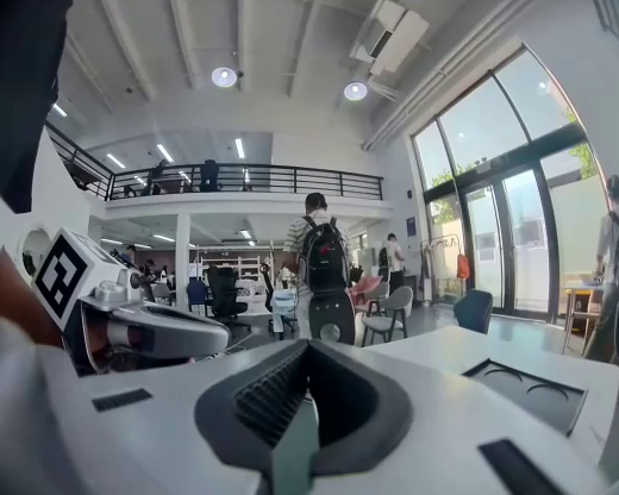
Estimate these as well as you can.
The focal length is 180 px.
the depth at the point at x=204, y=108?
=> 12.9 feet
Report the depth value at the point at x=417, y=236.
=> 12.5 feet
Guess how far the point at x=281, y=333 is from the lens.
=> 5.1 feet
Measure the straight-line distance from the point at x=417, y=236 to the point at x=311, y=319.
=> 12.2 feet
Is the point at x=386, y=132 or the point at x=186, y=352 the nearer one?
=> the point at x=186, y=352
